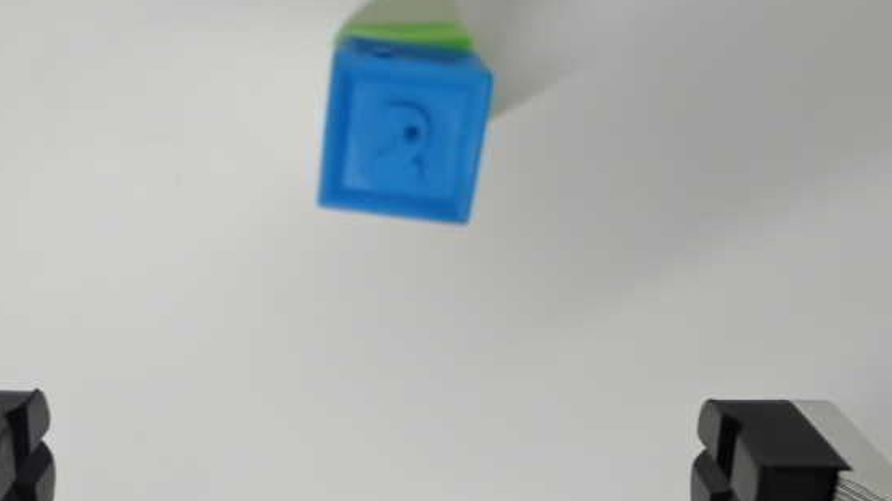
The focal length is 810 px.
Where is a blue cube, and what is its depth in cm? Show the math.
Location: (407, 106)
Edge pixels: (327, 120), (482, 140)
Apparent size = √((482 - 327)² + (140 - 120)²) = 156 px
Physical size ≈ 5.2 cm
Depth = focal length × physical size / apparent size = 810 × 5.2 / 156 = 27.0 cm
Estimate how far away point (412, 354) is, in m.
0.41
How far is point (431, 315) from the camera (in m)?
0.41
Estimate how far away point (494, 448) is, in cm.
43.0
